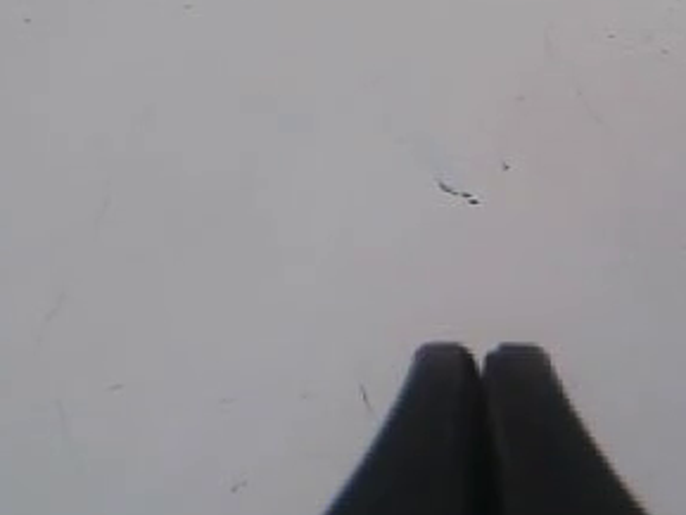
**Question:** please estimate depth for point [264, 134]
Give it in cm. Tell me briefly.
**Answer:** The camera is separated from point [264, 134] by 35.1 cm.

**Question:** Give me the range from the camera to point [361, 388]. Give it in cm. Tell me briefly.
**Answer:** From the viewpoint of this photo, point [361, 388] is 28.2 cm away.

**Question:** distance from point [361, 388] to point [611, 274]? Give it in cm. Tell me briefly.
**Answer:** The distance from point [361, 388] to point [611, 274] is 6.9 cm.

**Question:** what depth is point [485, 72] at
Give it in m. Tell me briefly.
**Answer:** Measured from the camera, point [485, 72] is 0.354 m away.

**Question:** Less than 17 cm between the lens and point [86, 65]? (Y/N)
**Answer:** N.

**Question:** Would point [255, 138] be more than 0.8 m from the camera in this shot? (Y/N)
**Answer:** N.

